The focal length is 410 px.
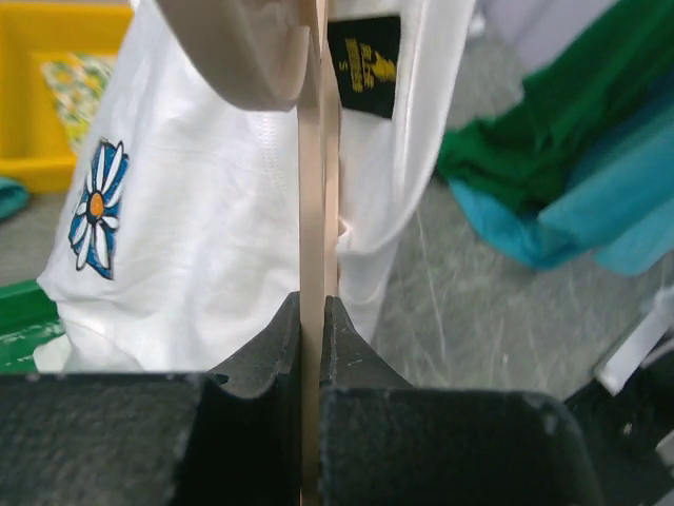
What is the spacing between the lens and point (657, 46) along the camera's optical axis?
391mm

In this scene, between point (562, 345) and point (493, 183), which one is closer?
point (562, 345)

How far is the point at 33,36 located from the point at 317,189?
23.19 inches

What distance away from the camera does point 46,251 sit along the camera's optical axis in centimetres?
42.0

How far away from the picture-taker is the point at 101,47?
0.541 meters

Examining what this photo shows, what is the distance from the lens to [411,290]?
1.668ft

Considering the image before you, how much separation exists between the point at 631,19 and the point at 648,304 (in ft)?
1.476

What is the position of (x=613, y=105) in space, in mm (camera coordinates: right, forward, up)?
(340, 498, 183)

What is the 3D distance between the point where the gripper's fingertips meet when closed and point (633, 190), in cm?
34.5

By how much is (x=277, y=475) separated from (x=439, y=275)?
1.591 ft

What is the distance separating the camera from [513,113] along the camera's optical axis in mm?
523

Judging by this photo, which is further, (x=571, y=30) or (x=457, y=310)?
(x=571, y=30)

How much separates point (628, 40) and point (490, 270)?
300 mm

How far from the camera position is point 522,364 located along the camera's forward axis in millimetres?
501

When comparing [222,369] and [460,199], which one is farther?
[460,199]

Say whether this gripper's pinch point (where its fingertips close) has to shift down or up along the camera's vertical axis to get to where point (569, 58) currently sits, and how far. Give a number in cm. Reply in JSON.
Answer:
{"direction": "up", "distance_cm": 18.3}

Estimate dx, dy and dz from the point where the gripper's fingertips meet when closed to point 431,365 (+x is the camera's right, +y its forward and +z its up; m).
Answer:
(0.115, 0.322, -0.108)

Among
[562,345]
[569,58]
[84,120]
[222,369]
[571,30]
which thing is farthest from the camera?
[571,30]

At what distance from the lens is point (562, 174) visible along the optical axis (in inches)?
23.00

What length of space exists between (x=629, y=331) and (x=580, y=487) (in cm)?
66.6

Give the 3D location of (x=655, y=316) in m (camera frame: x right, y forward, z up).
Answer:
(0.450, 0.573, -0.086)

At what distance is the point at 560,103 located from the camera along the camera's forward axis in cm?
37.6

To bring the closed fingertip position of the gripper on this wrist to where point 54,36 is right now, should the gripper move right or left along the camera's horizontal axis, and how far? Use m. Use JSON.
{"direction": "left", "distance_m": 0.347}

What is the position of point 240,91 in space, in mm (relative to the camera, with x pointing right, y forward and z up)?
(-15, 64, 26)

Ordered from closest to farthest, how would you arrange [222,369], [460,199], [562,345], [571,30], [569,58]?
[222,369]
[569,58]
[562,345]
[460,199]
[571,30]

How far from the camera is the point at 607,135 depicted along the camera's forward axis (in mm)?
564

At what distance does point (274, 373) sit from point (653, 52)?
0.507 m
